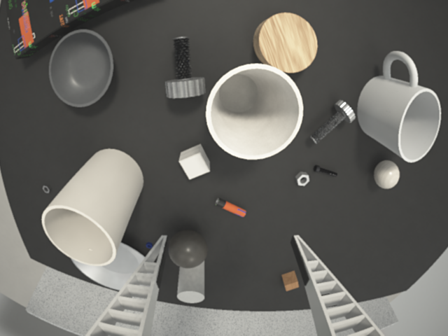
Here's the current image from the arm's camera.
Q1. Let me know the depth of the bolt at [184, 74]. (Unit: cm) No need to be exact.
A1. 18 centimetres.

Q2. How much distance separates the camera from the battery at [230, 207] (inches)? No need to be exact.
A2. 11 inches.

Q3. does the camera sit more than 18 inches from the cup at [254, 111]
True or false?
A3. False.

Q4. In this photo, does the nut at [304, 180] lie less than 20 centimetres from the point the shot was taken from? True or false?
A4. False.

